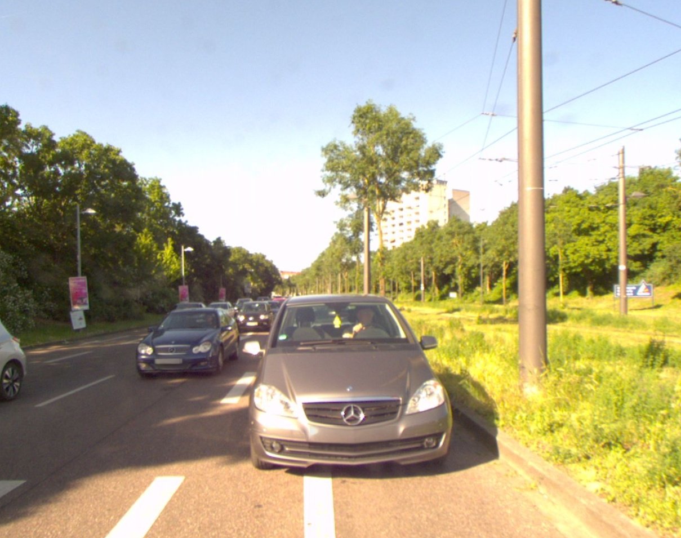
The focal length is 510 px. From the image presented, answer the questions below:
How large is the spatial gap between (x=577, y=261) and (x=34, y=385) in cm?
5056

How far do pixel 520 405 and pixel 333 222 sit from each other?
26.9 m

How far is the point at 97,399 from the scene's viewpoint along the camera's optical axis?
848 cm

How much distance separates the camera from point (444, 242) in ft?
172

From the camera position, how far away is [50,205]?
105ft

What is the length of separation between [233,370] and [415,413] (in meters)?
8.07

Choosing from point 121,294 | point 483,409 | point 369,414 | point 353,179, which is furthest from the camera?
point 121,294

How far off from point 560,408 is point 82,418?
6434mm

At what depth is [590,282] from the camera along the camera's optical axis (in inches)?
2091

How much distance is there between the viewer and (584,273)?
61.2 m

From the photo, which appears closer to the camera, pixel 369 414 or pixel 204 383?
pixel 369 414

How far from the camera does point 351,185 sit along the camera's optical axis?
59.3 ft

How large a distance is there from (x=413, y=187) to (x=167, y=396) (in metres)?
11.5

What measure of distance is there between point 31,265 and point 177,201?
3118cm

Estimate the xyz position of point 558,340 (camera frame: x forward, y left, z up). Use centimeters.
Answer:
(1119, -445, -153)

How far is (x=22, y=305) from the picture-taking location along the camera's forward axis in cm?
2346

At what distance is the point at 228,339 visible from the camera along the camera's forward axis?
454 inches

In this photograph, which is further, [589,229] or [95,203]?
[589,229]

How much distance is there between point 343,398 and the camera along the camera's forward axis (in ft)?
14.0

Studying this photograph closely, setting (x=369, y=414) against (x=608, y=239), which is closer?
(x=369, y=414)

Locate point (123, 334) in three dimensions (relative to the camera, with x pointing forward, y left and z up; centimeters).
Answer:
(2576, 1164, -344)

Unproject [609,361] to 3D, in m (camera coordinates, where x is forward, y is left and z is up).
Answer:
(10.42, -5.09, -1.83)

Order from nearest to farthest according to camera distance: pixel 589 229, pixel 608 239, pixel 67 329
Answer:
pixel 67 329 → pixel 608 239 → pixel 589 229
